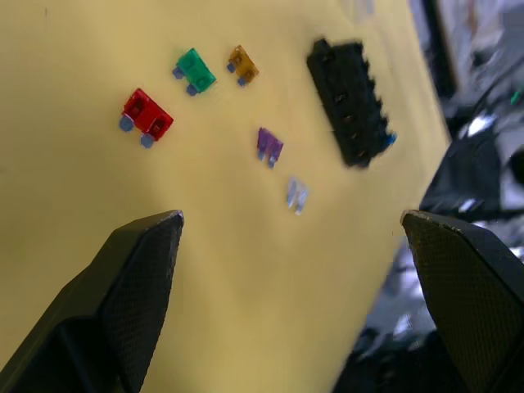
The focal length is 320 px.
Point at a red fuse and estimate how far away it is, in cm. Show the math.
Location: (142, 114)
Endpoints: (125, 104), (161, 135)
Size in pixels = sqrt((161 - 125)**2 + (135 - 104)**2) = 48 px
True size ~ 1.9 cm
Distance from the camera = focal length * true size / size in pixels = 320 * 1.9 / 48 = 12.7 cm
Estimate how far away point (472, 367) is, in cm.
6.7
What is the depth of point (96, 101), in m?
0.121
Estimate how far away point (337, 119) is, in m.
0.253
